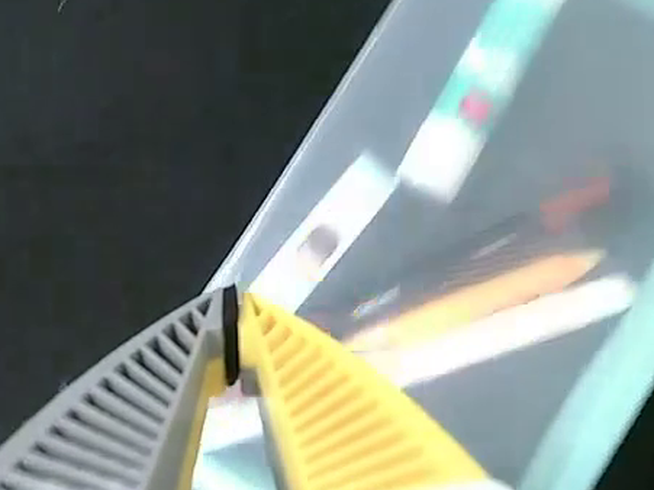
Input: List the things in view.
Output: Gripper fingers, translucent container, blurry slender items, dark background
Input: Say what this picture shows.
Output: A gripper with one grey and one yellow ribbed finger reaches over a translucent, teal-edged container holding several blurry, slender items, against a dark background.
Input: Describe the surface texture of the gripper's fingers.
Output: The fingers have rows of parallel ridges with slots between them.
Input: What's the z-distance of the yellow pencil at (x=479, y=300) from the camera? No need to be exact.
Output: 8 inches
